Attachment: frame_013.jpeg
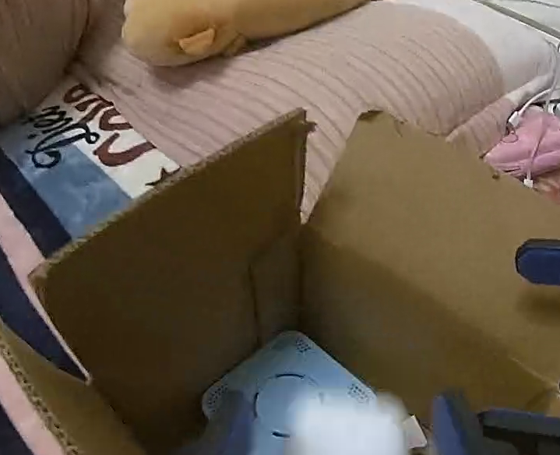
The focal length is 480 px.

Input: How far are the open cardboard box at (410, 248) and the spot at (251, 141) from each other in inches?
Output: 3.5 in
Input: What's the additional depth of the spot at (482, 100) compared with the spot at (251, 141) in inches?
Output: 8.9 in
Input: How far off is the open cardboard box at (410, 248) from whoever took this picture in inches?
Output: 8.5 in
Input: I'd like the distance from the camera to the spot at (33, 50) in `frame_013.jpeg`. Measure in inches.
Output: 19.3 in
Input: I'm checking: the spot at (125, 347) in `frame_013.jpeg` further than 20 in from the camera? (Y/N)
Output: N
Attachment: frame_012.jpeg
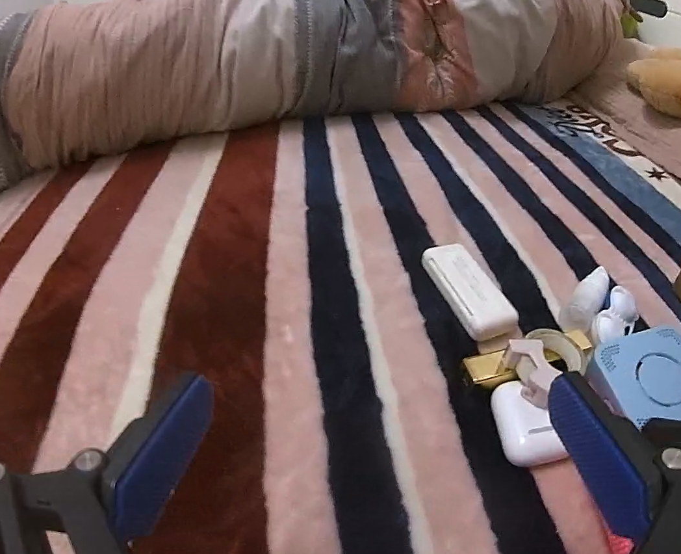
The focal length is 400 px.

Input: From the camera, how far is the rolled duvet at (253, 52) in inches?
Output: 17.3 in
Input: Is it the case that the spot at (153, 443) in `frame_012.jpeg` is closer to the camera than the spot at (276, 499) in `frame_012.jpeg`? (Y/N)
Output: Y
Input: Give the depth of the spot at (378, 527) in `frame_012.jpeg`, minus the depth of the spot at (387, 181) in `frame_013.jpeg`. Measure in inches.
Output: -2.5 in
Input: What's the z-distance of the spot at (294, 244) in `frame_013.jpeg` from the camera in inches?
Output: 10.0 in
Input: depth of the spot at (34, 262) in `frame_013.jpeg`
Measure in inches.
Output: 15.1 in
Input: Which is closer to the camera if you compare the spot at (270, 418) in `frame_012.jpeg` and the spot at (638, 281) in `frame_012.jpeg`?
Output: The spot at (270, 418) in `frame_012.jpeg`
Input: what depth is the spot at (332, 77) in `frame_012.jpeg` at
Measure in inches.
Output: 19.4 in
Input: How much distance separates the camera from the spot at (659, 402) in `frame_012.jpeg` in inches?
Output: 6.3 in
